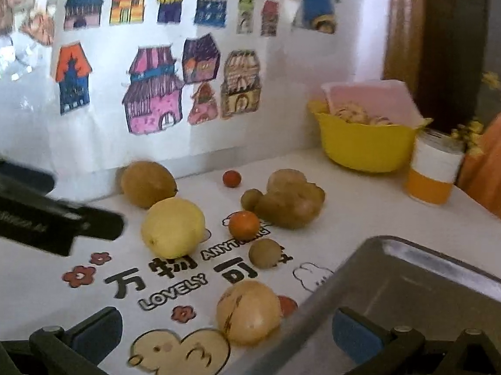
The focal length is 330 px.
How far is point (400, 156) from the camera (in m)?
0.462
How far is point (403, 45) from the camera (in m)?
0.480
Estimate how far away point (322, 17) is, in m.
0.471
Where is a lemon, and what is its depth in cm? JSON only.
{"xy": [174, 228], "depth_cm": 28.0}
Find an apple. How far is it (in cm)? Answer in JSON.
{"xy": [249, 313], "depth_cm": 21.3}
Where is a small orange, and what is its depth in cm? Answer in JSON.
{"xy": [244, 224], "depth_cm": 32.7}
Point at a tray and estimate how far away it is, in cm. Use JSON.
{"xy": [419, 279], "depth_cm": 28.7}
